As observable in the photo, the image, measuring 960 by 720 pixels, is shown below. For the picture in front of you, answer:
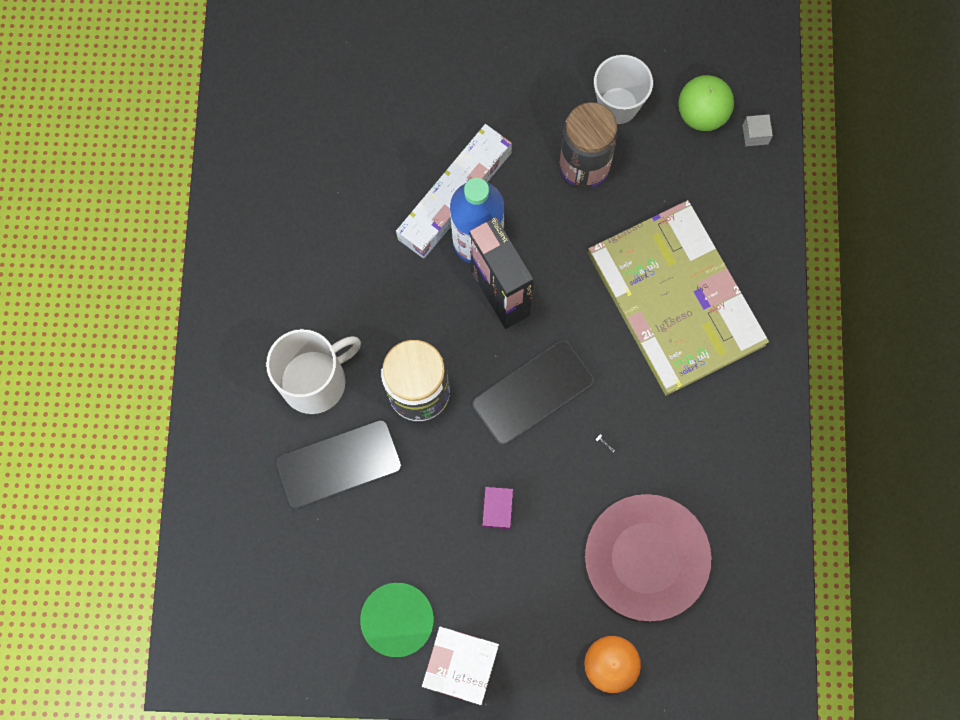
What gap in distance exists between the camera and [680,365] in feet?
5.704

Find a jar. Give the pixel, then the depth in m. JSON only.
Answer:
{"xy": [416, 380], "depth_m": 1.620}

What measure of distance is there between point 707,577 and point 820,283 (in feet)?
3.642

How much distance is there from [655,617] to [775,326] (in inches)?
16.78

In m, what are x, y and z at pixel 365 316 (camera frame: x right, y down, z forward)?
(-0.156, -0.059, 1.780)

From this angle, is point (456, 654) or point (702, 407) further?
point (702, 407)

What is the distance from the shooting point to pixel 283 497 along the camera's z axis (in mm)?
1724

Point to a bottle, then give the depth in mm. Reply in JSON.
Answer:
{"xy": [473, 212], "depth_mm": 1638}

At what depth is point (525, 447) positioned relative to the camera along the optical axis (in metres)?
1.736

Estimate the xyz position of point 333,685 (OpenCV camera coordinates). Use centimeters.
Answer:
(-18.7, 41.5, 166.8)

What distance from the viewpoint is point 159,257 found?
264.7cm

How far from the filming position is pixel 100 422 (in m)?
2.570

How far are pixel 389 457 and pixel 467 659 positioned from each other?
0.338 metres

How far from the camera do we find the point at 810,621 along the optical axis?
5.514 ft

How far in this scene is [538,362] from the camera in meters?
1.754

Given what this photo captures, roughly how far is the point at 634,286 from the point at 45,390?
4.449 feet

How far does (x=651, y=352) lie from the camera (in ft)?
5.719

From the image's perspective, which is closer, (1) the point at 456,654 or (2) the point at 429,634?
(1) the point at 456,654

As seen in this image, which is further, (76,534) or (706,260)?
(76,534)
